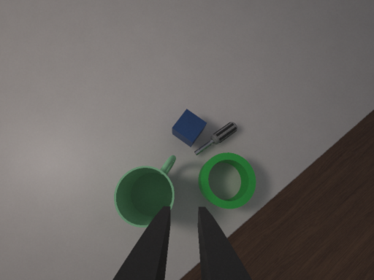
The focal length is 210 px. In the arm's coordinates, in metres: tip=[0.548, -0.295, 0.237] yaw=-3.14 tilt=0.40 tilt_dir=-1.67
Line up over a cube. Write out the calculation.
Cube: pixel (188, 128)
Going straight down, the gripper lands at: (177, 195)
Gap right in the picture ~ 0.017 m
Gap up in the picture ~ 0.129 m
Picture right, in the arm's axes = (cos(yaw), sin(yaw)) = (cos(-3.14), sin(-3.14)) = (-1.000, -0.002)
Picture up, in the arm's axes = (-sin(yaw), cos(yaw)) = (0.002, -1.000)
Move = gap right * picture right + gap up * picture up = 0.017 * (-1.000, -0.002) + 0.129 * (0.002, -1.000) = (-0.017, -0.129) m
Goal = tip + move = (0.548, -0.295) + (-0.017, -0.129) = (0.531, -0.424) m
Distance to move = sqrt((-0.017)**2 + (-0.129)**2) = 0.130 m
Already lined up (within 0.02 m)? 0.130 >= 0.02, so no
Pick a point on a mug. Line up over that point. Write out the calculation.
Mug: pixel (144, 193)
Going straight down, the gripper lands at: (177, 195)
Gap right in the picture ~ -0.067 m
Gap up in the picture ~ 0.003 m
Picture right, in the arm's axes = (cos(yaw), sin(yaw)) = (cos(-3.14), sin(-3.14)) = (-1.000, -0.002)
Picture up, in the arm's axes = (-sin(yaw), cos(yaw)) = (0.002, -1.000)
Move = gap right * picture right + gap up * picture up = -0.067 * (-1.000, -0.002) + 0.003 * (0.002, -1.000) = (0.067, -0.003) m
Goal = tip + move = (0.548, -0.295) + (0.067, -0.003) = (0.615, -0.298) m
Distance to move = sqrt(0.067**2 + (-0.003)**2) = 0.067 m
Already lined up (within 0.02 m)? 0.067 >= 0.02, so no
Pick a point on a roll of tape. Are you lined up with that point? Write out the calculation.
Roll of tape: pixel (244, 178)
Going straight down, the gripper lands at: (177, 195)
Gap right in the picture ~ 0.130 m
Gap up in the picture ~ 0.036 m
Picture right, in the arm's axes = (cos(yaw), sin(yaw)) = (cos(-3.14), sin(-3.14)) = (-1.000, -0.002)
Picture up, in the arm's axes = (-sin(yaw), cos(yaw)) = (0.002, -1.000)
Move = gap right * picture right + gap up * picture up = 0.130 * (-1.000, -0.002) + 0.036 * (0.002, -1.000) = (-0.130, -0.036) m
Goal = tip + move = (0.548, -0.295) + (-0.130, -0.036) = (0.418, -0.331) m
Distance to move = sqrt((-0.130)**2 + (-0.036)**2) = 0.135 m
Lined up (within 0.02 m)? 0.135 >= 0.02, so no
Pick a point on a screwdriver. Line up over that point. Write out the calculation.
Screwdriver: pixel (219, 136)
Going straight down, the gripper lands at: (177, 195)
Gap right in the picture ~ 0.082 m
Gap up in the picture ~ 0.120 m
Picture right, in the arm's axes = (cos(yaw), sin(yaw)) = (cos(-3.14), sin(-3.14)) = (-1.000, -0.002)
Picture up, in the arm's axes = (-sin(yaw), cos(yaw)) = (0.002, -1.000)
Move = gap right * picture right + gap up * picture up = 0.082 * (-1.000, -0.002) + 0.120 * (0.002, -1.000) = (-0.082, -0.120) m
Goal = tip + move = (0.548, -0.295) + (-0.082, -0.120) = (0.466, -0.415) m
Distance to move = sqrt((-0.082)**2 + (-0.120)**2) = 0.145 m
Already lined up (within 0.02 m)? 0.145 >= 0.02, so no
